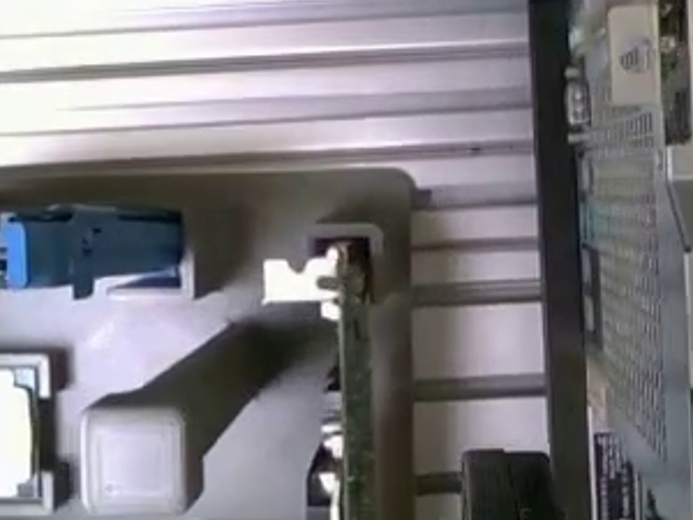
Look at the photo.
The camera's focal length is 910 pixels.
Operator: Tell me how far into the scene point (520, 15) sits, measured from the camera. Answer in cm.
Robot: Roughly 36.5 cm from the viewpoint.
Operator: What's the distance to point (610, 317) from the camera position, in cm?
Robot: Around 30.0 cm.
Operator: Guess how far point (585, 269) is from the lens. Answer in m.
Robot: About 0.344 m.
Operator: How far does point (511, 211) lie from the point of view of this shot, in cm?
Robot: The camera is 37.2 cm from point (511, 211).
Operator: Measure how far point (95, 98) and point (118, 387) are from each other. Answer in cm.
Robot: 12.0 cm or so.
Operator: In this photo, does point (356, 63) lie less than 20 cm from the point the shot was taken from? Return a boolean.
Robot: False
